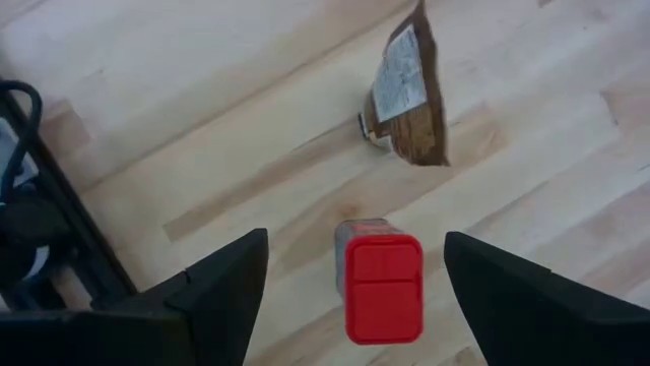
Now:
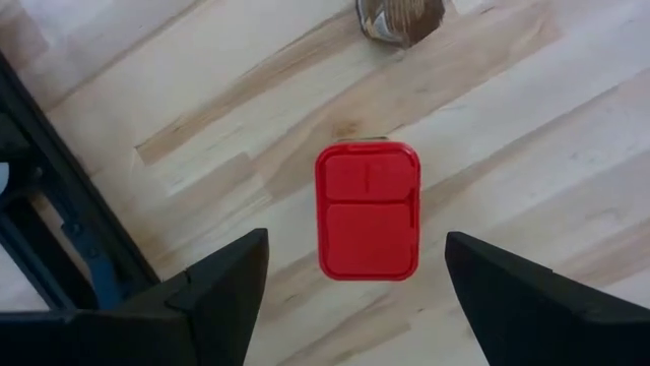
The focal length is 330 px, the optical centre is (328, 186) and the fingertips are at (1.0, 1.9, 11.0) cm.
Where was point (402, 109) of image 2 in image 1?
[394, 196]
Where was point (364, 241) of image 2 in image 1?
[383, 313]
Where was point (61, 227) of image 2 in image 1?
[90, 304]
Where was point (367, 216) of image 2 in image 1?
[385, 292]
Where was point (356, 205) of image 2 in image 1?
[377, 284]
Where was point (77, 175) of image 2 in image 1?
[106, 252]
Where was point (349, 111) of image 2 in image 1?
[352, 198]
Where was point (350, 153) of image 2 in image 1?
[372, 244]
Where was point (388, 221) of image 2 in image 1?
[400, 295]
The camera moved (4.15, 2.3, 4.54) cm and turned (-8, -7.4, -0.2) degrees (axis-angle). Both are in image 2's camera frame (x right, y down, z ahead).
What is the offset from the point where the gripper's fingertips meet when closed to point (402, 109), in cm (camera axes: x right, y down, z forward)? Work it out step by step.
Match in image 1: (394, 196)
Lens distortion: small
With the camera's turn undone = (394, 196) rotated by (8, 7.4, 0.2) degrees = (440, 150)
Parallax in y = 150 - 109 = 41 px
Pixels from centre = 150 - 186 = -36 px
Depth = (focal length × move down - pixels from centre × move ahead) / parallax = (330 × 2.3 - (-36) × 4.54) / 41 = (759 - (-163.44)) / 41 = 922.44 / 41 = 22.5 cm
Right of the camera = (x - centre x) × depth / focal length = (402 - 328) × 22.5 / 330 = 5.0 cm
Down from the camera = (y - centre y) × depth / focal length = (109 - 186) × 22.5 / 330 = -5.2 cm
Offset = (right, down, depth) - fingertips = (5.0, -5.2, 22.5) - (1.0, 1.9, 11.0) = (4.0, -7.1, 11.5) cm
Is that point where the fingertips would close? no
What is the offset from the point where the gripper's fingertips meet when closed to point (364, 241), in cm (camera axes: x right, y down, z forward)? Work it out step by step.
Match in image 1: (383, 313)
Lens distortion: small
With the camera's turn undone = (383, 313) rotated by (8, 7.4, 0.2) degrees = (424, 266)
Parallax in x = 424 - 364 = 60 px
Pixels from centre = 424 - 328 = 96 px
Depth = (focal length × move right - pixels from centre × move ahead) / parallax = (330 × 4.15 - 96 × 4.54) / 60 = (1369.5 - 435.84) / 60 = 933.66 / 60 = 15.6 cm
Right of the camera = (x - centre x) × depth / focal length = (364 - 328) × 15.6 / 330 = 1.7 cm
Down from the camera = (y - centre y) × depth / focal length = (241 - 186) × 15.6 / 330 = 2.6 cm
Offset = (right, down, depth) - fingertips = (1.7, 2.6, 15.6) - (1.0, 1.9, 11.0) = (0.7, 0.7, 4.6) cm
Is that point where the fingertips would close? no
